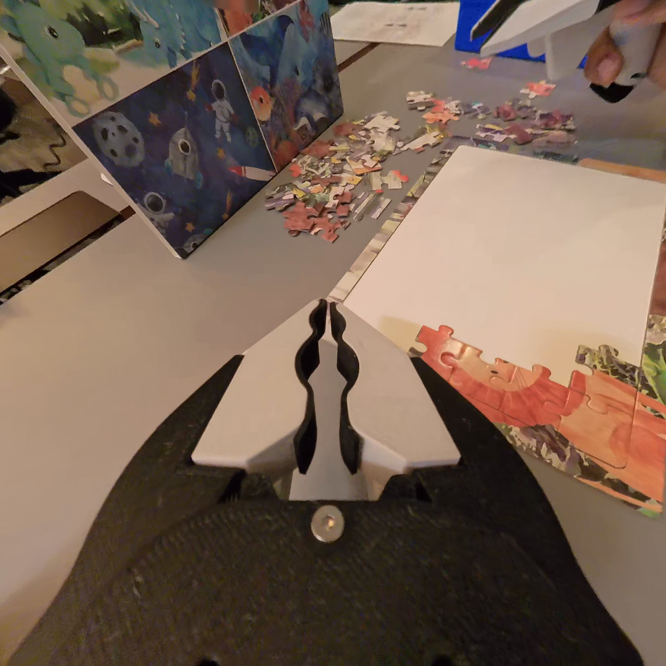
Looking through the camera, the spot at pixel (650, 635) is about 11.7 cm away.
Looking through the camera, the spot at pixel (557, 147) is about 29.2 cm away.
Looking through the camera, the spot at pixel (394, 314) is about 21.1 cm away.
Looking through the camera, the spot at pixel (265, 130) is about 29.0 cm away.
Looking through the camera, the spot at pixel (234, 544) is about 4.7 cm away.
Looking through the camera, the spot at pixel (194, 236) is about 26.5 cm away.
